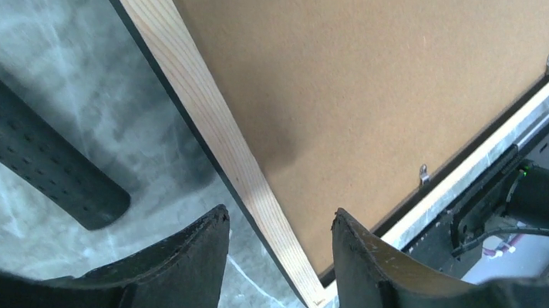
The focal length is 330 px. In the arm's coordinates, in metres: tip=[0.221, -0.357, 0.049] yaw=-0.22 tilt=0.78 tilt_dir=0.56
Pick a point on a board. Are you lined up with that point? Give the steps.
Board: pixel (400, 72)
Where the gripper would land if it went straight down: (262, 199)
Gap right in the image ≈ 0.097 m
Gap up in the image ≈ 0.056 m
Image right, in the arm's axes = (cos(yaw), sin(yaw)) = (cos(-0.22), sin(-0.22)) = (0.976, -0.218)
Image up, in the arm's axes = (-sin(yaw), cos(yaw)) = (0.218, 0.976)
Move = gap right * image right + gap up * image up = 0.097 * (0.976, -0.218) + 0.056 * (0.218, 0.976) = (0.107, 0.034) m
New position = tip + move = (0.221, -0.357) + (0.107, 0.034) = (0.328, -0.323) m
Distance to move = sqrt(0.107^2 + 0.034^2) = 0.112 m
Lined up (within 0.02 m)? 0.112 >= 0.02, so no
